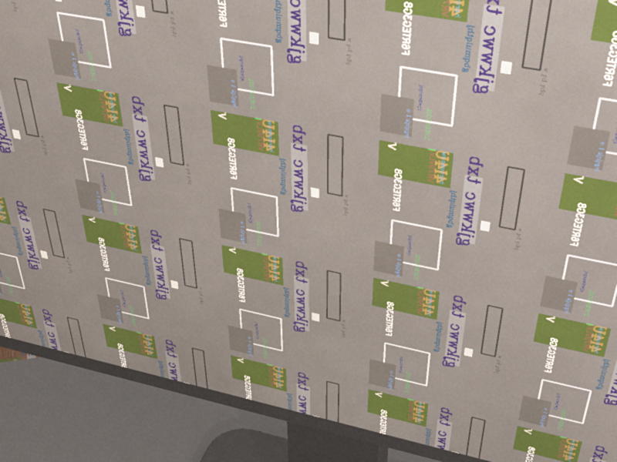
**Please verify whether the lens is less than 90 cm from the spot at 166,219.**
Yep

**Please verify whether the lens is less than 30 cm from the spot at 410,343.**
Nope

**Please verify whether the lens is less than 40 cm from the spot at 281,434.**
Nope

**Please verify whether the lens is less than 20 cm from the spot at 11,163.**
Nope

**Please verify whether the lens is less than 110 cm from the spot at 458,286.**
Yep

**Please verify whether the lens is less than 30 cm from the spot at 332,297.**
Nope

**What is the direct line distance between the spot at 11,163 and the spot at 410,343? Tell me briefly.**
Estimated: 22.0 cm.

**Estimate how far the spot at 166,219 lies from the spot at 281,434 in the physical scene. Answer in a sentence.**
The distance is about 28.6 cm.

